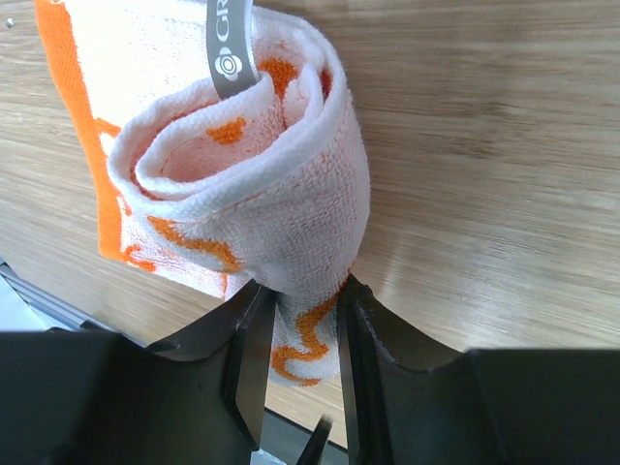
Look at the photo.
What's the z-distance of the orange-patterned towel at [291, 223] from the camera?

Roughly 9.7 cm from the viewpoint.

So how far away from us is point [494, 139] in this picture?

It's about 10.1 cm away.

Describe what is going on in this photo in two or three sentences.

A dark two-fingered gripper is pinching a white cloth with orange markings, which is bunched and folded over. The cloth is above a surface with a wood-grain look, and a grey tag with pale lettering is visible on it.

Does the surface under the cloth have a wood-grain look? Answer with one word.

Yes

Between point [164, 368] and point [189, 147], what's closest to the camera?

Point [164, 368] is in front.

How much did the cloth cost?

The photo doesn't show what the cloth cost, so I can't tell.

